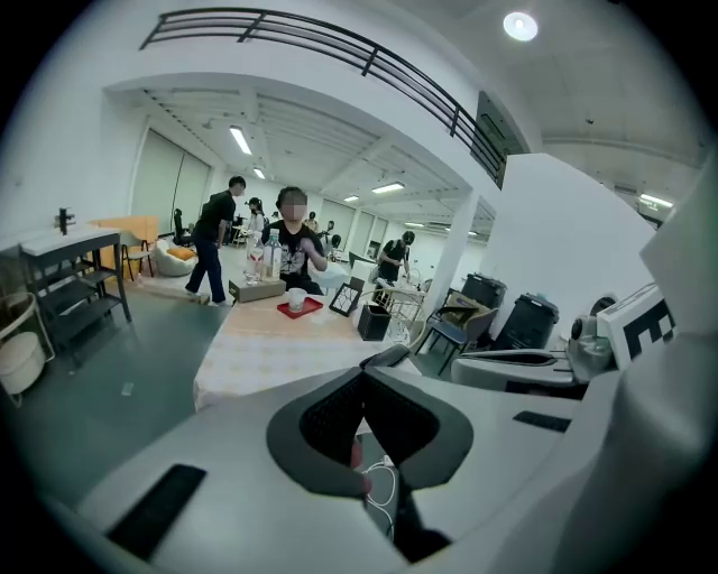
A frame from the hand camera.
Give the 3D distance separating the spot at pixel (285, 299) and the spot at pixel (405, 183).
4.01 metres
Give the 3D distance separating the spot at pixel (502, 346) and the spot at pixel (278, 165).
6.01 metres
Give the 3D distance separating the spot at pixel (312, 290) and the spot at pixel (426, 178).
3.31 metres
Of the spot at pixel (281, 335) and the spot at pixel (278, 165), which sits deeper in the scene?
the spot at pixel (278, 165)
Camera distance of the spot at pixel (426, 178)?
2.97 metres
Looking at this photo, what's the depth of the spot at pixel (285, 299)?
0.75 metres
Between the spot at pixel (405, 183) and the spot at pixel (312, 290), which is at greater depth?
the spot at pixel (405, 183)
